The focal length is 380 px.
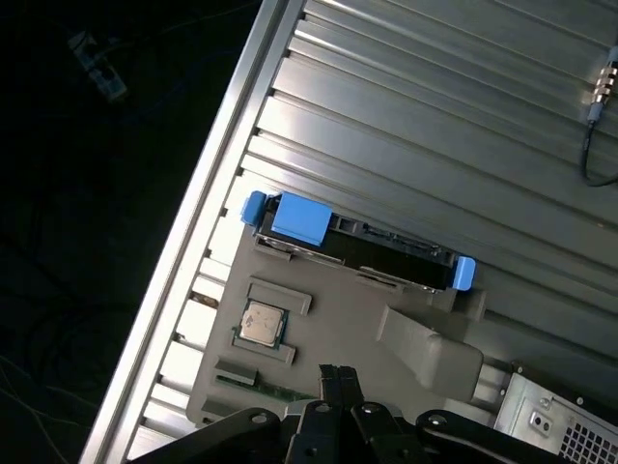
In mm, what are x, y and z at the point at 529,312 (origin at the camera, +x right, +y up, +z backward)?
(205, -70, -352)

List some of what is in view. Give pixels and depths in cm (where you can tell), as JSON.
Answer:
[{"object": "processor chip", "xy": [262, 324], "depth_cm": 32.7}, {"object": "disk", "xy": [386, 253], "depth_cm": 19.3}, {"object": "pale grey holder", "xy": [367, 320], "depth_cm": 34.0}, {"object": "cable", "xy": [585, 155]}, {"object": "ribbed metal table", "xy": [435, 116], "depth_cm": 35.6}]

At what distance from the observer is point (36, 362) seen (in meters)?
1.13

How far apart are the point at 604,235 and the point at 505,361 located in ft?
0.50

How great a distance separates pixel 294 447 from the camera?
8.7 centimetres

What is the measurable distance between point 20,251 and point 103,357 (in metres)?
0.40

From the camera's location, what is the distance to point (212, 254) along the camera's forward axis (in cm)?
34.9

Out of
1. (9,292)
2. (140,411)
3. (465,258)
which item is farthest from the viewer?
(9,292)

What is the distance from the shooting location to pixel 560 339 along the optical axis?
35.2cm

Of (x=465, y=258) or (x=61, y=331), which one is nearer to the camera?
(x=465, y=258)

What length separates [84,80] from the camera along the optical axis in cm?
114.8

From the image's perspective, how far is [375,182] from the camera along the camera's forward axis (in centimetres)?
35.2

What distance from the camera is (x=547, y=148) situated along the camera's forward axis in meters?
0.36

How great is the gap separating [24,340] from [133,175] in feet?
1.93

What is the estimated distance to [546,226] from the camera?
355 millimetres

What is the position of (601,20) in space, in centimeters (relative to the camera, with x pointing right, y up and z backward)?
(28.1, 20.8, -36.5)

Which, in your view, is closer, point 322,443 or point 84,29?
point 322,443

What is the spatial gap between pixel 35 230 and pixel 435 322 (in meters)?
1.22
